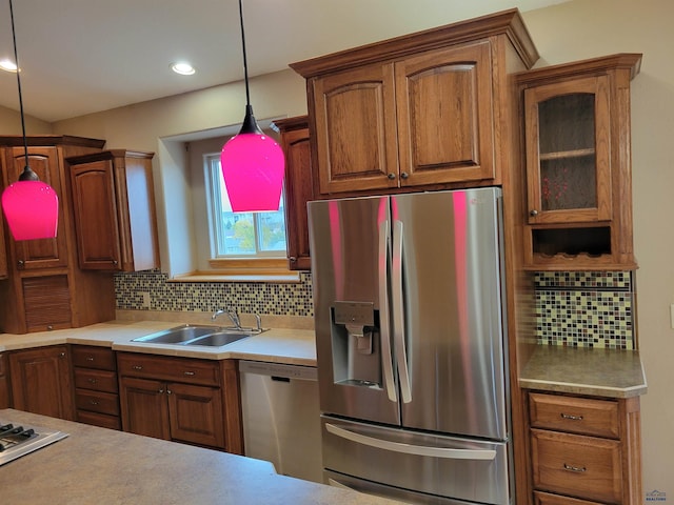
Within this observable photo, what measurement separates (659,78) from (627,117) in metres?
0.34

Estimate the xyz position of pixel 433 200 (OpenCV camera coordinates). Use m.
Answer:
(0.39, -0.21, 2.00)

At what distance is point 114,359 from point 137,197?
3.94 feet

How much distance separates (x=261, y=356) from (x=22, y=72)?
265 cm

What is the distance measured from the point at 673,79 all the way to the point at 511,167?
0.93m

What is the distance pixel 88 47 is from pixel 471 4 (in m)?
2.30

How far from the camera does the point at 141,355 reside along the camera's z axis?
320cm

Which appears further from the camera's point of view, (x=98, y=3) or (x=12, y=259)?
(x=12, y=259)

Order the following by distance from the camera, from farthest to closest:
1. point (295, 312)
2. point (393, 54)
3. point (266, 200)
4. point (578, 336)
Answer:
1. point (295, 312)
2. point (578, 336)
3. point (393, 54)
4. point (266, 200)

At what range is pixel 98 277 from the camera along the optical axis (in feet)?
13.4

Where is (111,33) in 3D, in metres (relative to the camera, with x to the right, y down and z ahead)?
(-1.33, -1.29, 2.93)

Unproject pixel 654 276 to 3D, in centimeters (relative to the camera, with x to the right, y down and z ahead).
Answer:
(149, 11, 234)

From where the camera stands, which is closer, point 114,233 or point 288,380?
point 288,380

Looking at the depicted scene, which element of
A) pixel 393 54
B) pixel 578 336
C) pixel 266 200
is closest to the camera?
pixel 266 200

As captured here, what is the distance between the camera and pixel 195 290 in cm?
384

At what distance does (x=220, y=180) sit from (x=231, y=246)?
21.3 inches

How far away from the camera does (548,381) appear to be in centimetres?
202

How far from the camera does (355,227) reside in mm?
2174

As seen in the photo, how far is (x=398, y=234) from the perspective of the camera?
2061 millimetres

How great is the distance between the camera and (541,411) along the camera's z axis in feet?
6.64

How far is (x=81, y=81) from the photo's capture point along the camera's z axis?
11.7ft

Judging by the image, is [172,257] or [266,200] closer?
[266,200]

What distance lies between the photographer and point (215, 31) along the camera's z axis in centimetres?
284
